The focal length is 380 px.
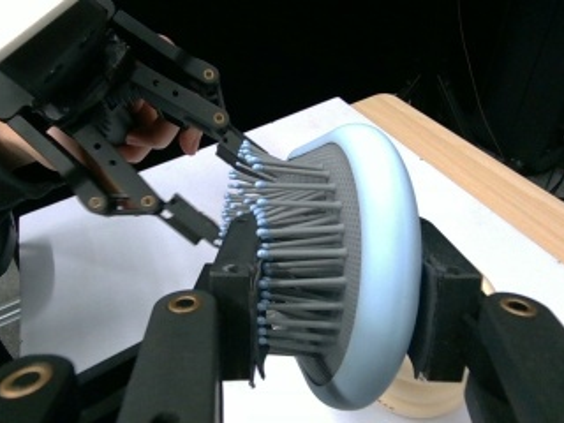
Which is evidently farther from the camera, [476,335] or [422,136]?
[422,136]

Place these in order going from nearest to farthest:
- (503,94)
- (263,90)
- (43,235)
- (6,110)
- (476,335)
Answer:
(476,335) → (6,110) → (43,235) → (263,90) → (503,94)

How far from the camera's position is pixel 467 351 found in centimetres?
7.2

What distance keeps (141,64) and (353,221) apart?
6.11 inches

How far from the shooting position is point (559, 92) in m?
1.167

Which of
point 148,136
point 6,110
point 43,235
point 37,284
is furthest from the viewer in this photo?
point 43,235

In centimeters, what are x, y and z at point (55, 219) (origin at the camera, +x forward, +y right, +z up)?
(50.2, -29.5, -1.0)

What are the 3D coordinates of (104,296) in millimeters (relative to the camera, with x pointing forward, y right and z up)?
(408, -188, -91)

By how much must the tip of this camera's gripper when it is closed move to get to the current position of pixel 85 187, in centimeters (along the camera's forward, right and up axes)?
(6.7, -10.2, 1.8)

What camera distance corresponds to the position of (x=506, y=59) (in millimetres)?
1246

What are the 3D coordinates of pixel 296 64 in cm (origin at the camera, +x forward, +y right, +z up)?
(113.6, 4.5, 43.8)

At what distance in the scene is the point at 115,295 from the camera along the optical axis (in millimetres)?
409

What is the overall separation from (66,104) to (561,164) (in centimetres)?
169.3

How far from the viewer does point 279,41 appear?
1.058 metres

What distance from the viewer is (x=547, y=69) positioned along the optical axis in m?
1.165

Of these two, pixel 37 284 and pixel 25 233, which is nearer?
pixel 37 284

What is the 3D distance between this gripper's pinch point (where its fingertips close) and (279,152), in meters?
0.444

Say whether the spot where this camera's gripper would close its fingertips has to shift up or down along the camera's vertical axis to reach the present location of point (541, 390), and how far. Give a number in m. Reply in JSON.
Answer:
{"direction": "down", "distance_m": 0.017}

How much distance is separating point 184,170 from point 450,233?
355 millimetres

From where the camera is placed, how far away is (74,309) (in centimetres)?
40.3

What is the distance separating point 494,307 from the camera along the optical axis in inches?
2.60

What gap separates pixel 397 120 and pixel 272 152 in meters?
0.215

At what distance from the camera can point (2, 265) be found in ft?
1.285

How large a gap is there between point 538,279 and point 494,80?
119.2 cm

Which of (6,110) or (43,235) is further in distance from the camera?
(43,235)

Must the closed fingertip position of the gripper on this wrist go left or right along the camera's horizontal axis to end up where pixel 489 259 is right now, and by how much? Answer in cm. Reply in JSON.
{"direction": "right", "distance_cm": 19.8}

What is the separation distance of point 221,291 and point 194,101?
5.52 inches
